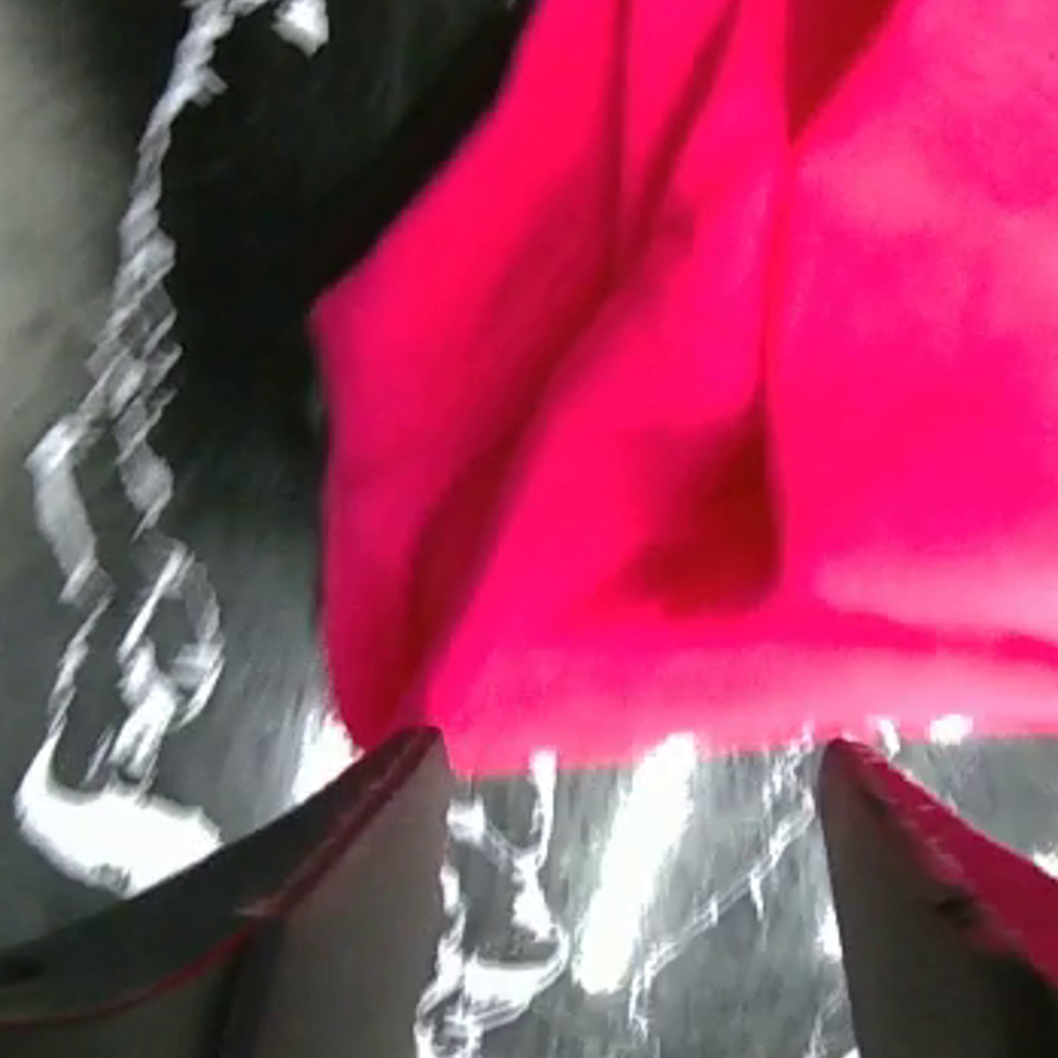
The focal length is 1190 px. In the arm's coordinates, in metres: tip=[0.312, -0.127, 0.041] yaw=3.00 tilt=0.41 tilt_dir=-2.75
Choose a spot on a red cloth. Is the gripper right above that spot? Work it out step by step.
Red cloth: at (1004, 296)
Where the gripper would land: (597, 690)
Error right in the picture ≈ 0.053 m
Error up in the picture ≈ 0.049 m
Picture right, in the arm's axes = (cos(yaw), sin(yaw)) = (cos(3.00), sin(3.00)) = (-0.990, 0.141)
Picture up, in the arm's axes = (-sin(yaw), cos(yaw)) = (-0.141, -0.990)
Move = error right × picture right + error up × picture up = 0.053 × (-0.990, 0.141) + 0.049 × (-0.141, -0.990) = (-0.059, -0.041) m
Target = tip + move = (0.312, -0.127) + (-0.059, -0.041) = (0.253, -0.168) m
Distance to move = √((-0.059)² + (-0.041)²) = 0.072 m
Lined up (within 0.02 m)? 0.072 ≥ 0.02, so no
